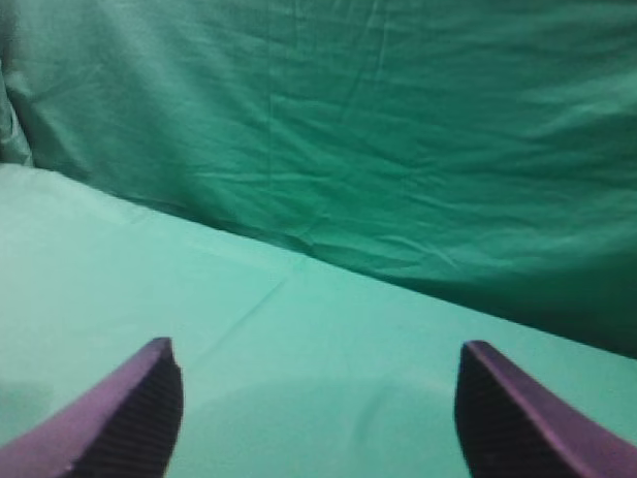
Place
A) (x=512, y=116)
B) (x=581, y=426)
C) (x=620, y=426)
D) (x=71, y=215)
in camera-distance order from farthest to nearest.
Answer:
(x=71, y=215)
(x=512, y=116)
(x=620, y=426)
(x=581, y=426)

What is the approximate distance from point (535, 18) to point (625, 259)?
23.1 centimetres

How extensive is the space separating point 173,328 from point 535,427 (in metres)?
0.43

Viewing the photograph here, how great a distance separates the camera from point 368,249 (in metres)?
0.59

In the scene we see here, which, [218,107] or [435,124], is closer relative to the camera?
[435,124]

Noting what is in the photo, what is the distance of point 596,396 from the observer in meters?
0.42

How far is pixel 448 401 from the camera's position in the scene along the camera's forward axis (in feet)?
1.36

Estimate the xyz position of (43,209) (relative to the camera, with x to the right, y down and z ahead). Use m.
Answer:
(-0.363, -0.040, 0.675)

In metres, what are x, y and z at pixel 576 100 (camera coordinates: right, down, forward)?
(0.222, -0.119, 0.435)

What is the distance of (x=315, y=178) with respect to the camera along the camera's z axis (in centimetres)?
59.7

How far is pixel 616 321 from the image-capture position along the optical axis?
19.57 inches

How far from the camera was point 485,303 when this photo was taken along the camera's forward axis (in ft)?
1.77

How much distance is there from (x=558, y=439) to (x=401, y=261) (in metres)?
0.50

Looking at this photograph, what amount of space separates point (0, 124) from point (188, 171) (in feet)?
1.10

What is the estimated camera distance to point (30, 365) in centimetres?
42.6

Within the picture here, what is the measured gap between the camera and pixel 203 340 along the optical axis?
46.6 centimetres

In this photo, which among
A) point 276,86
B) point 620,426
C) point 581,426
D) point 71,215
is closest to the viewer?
point 581,426

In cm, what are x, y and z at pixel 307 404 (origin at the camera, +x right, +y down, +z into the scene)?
(-0.9, 13.0, 40.6)

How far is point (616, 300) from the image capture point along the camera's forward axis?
1.600ft

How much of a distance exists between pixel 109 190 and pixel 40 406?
43.4cm

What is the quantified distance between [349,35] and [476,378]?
466 millimetres

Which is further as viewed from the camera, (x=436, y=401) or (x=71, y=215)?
(x=71, y=215)

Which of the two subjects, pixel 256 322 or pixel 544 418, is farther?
pixel 256 322
